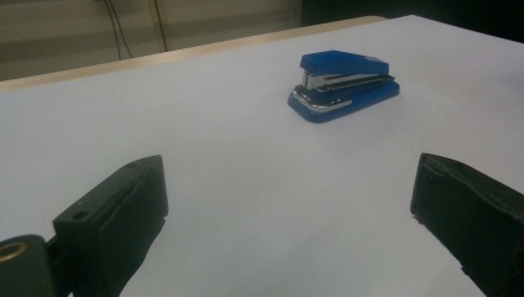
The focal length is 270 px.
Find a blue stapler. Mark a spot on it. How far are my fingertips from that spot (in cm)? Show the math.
Where the fingertips would meet: pixel (285, 166), depth ≈ 11.4 cm
Blue stapler: pixel (347, 82), depth ≈ 28.9 cm
Ahead = object depth - fingertip depth = 28.9 - 11.4 = 17.5 cm
Right of the fingertips ≈ 8.3 cm
Down from the fingertips ≈ -7.9 cm
Straight-line distance = √(ahead² + right² + down²) = √(17.5² + 8.3² + (-7.9)²) = 20.9 cm
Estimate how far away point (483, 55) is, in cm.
41.6
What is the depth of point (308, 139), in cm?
25.6
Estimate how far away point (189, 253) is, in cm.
16.8
